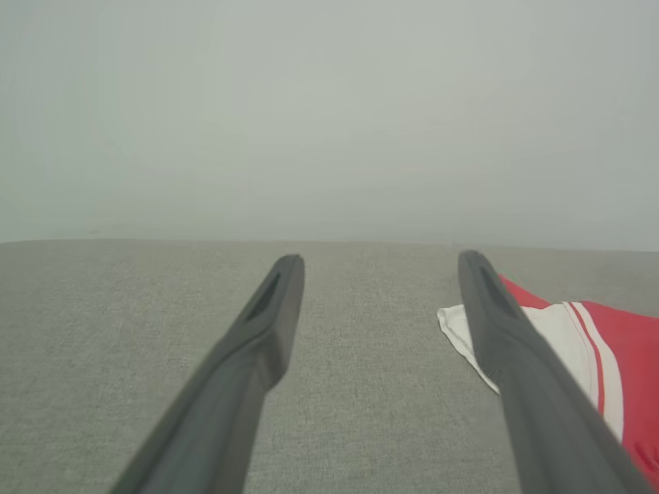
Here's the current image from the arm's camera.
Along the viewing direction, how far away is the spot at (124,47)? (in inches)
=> about 21.8 inches
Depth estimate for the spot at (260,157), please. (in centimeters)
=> about 62.2 centimeters
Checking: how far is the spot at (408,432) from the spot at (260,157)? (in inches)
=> about 19.0 inches
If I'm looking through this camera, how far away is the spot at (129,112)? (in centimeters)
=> about 59.2 centimeters
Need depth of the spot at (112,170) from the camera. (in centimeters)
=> about 63.3 centimeters
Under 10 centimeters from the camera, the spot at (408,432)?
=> nope
